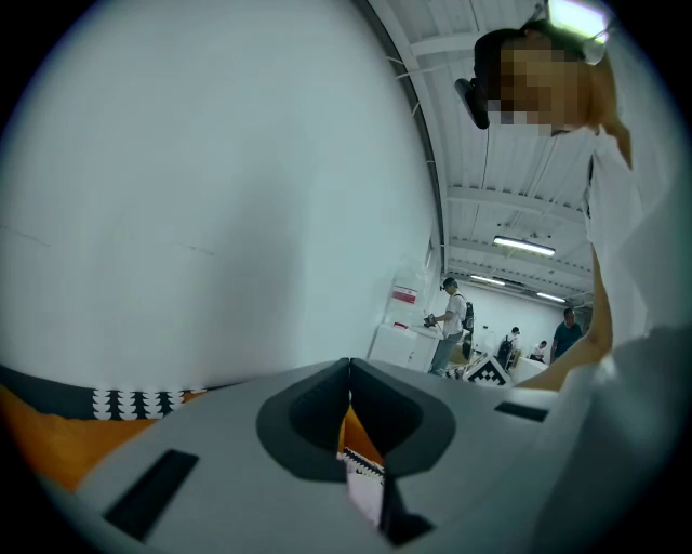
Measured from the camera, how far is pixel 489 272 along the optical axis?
375.4cm

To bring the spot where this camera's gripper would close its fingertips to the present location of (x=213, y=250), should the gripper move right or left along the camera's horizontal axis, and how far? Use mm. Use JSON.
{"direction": "left", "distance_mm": 318}

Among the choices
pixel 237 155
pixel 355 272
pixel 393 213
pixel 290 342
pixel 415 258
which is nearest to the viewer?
pixel 237 155

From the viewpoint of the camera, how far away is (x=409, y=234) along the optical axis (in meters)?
1.424

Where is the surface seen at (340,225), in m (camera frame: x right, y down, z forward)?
(-0.021, -0.218, 0.667)

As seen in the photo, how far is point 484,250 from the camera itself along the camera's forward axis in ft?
9.696

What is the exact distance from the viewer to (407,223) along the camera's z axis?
1334 millimetres

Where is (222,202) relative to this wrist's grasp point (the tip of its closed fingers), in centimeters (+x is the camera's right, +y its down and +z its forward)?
(-29.8, -23.0, 20.3)

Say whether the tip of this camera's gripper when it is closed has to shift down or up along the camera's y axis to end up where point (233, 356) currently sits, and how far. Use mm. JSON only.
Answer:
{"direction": "down", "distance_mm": 179}

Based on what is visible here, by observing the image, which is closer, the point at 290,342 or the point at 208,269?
the point at 208,269

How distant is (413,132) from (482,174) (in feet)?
3.833

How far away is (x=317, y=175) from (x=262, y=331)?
55.7 centimetres

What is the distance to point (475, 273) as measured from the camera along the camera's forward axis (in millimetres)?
4152

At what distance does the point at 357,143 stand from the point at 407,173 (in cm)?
72.3

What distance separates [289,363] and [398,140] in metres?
1.495

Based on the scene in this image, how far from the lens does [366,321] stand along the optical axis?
105.0 centimetres

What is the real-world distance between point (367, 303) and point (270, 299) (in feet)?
2.151

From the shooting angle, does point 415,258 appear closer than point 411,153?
No

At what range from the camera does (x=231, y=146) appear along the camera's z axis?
284 millimetres

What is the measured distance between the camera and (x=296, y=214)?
493 millimetres

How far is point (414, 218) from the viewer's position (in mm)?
1493

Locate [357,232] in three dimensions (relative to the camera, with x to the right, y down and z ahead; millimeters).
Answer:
(60, -221, 776)

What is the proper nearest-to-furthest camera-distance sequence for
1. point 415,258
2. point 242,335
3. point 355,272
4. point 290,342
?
1. point 242,335
2. point 290,342
3. point 355,272
4. point 415,258

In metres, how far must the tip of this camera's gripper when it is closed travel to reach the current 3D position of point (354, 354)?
1.018

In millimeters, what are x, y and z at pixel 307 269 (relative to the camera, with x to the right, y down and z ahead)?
(-135, -27, 580)

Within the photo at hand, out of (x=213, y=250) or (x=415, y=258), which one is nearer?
(x=213, y=250)

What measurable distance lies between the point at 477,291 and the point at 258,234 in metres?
6.614
